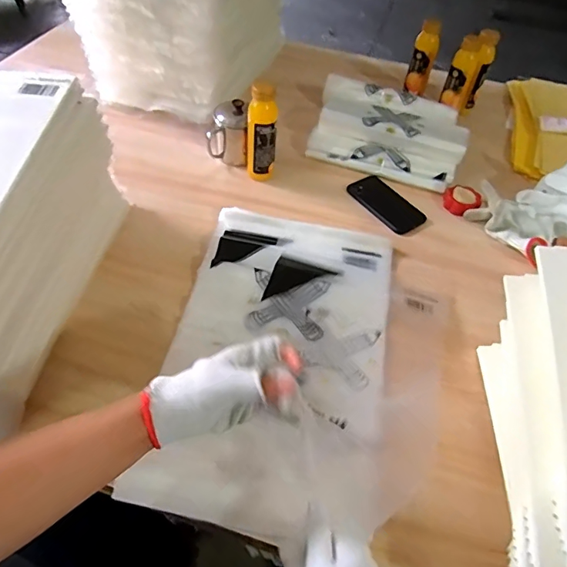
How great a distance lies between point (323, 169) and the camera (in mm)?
868

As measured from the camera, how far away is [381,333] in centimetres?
63.1

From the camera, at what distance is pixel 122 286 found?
66.9cm

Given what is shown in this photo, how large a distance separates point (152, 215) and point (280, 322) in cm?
30.9

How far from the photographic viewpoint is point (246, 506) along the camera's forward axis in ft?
1.59

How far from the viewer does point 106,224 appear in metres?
0.71

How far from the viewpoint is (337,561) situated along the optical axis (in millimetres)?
397

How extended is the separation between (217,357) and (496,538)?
0.36 metres

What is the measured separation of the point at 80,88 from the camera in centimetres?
57.0

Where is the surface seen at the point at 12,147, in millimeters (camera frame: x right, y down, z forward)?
(-284, -143, 473)

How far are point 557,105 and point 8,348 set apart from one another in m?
1.17

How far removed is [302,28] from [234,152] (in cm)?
207.0

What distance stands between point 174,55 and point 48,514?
2.619 feet

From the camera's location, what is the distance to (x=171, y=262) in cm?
71.0

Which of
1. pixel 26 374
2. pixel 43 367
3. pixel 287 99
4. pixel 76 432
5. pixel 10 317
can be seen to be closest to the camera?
pixel 76 432

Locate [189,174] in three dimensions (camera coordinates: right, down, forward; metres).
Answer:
(-0.178, -0.208, 0.859)

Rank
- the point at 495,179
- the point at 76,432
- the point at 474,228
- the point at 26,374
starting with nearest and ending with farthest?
the point at 76,432, the point at 26,374, the point at 474,228, the point at 495,179

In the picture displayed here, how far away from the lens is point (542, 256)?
1.687 feet

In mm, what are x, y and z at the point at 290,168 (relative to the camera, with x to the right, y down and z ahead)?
(13, -221, 865)

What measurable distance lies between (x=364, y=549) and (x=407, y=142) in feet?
2.27

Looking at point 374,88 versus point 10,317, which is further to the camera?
point 374,88

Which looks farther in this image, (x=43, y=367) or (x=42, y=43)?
(x=42, y=43)

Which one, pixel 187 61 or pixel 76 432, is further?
pixel 187 61
